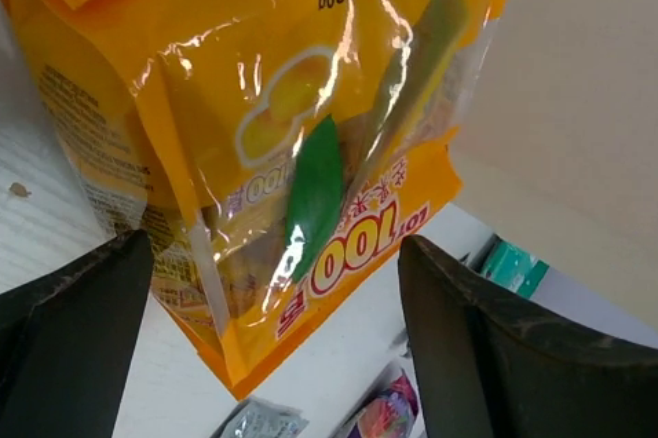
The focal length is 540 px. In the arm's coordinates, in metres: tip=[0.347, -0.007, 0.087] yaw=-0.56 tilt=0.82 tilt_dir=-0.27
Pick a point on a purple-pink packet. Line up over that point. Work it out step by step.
Purple-pink packet: at (370, 437)
Where the gripper would land: (261, 237)
Offset right in the picture: about 0.159 m
Offset up in the picture: about -0.406 m
Picture right, in the arm's axes = (cos(yaw), sin(yaw)) = (cos(-0.56), sin(-0.56)) = (0.847, -0.531)
Picture up, in the arm's axes = (-sin(yaw), cos(yaw)) = (0.531, 0.847)
Move = offset right * picture right + offset up * picture up = 0.159 * (0.847, -0.531) + (-0.406) * (0.531, 0.847) = (-0.081, -0.428) m
Goal = tip + move = (0.347, -0.007) + (-0.081, -0.428) = (0.266, -0.435) m
Length of the move = sqrt((-0.081)^2 + (-0.428)^2) = 0.436 m
Lined up to begin with (within 0.02 m)? 0.436 >= 0.02, so no
